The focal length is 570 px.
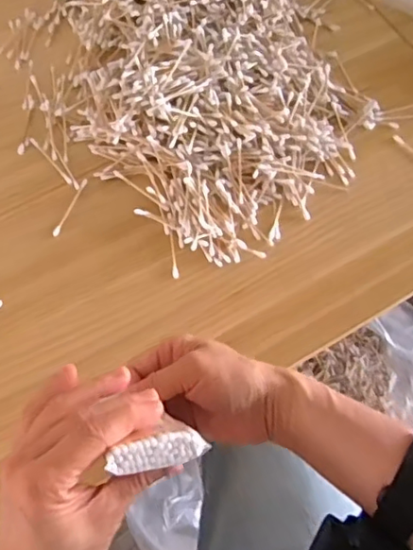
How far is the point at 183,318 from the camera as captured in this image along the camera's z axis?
0.585m

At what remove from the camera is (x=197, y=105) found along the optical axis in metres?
0.637

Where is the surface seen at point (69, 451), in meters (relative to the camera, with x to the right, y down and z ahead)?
(-0.075, 0.095, 0.312)

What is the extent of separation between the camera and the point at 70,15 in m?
0.717

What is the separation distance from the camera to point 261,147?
25.59 inches

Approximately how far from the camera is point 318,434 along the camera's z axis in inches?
15.93

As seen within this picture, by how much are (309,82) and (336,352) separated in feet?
1.725

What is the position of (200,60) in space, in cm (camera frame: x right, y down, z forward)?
(-0.8, -25.3, 65.2)

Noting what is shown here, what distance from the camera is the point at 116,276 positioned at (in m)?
0.596

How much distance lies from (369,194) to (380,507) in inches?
15.39

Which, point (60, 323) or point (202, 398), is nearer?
point (202, 398)

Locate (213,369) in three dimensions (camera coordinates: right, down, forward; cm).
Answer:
(0.3, 6.2, 39.2)

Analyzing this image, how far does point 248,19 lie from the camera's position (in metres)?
0.705

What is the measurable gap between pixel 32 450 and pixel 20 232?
32.0 cm

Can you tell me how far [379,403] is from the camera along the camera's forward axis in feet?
3.297

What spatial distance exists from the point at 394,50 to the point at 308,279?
15.27 inches

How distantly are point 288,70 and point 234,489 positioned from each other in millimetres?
481

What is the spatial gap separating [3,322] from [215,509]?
28.6 cm

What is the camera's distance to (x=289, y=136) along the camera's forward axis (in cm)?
65.1

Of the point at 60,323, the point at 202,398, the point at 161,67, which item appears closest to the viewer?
the point at 202,398

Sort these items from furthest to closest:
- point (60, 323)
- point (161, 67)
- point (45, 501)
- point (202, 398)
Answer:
point (161, 67), point (60, 323), point (202, 398), point (45, 501)

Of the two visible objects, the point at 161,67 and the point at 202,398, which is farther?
the point at 161,67
